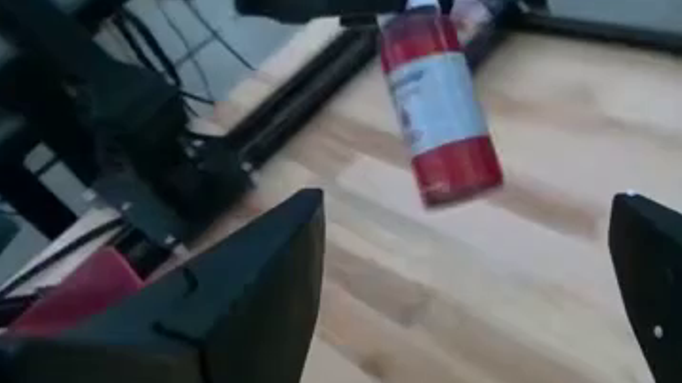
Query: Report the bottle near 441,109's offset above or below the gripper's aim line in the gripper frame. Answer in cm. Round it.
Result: down: 3 centimeters
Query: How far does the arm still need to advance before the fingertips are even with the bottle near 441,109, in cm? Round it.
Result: 15 centimeters
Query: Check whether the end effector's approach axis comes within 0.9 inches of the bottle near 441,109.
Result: no
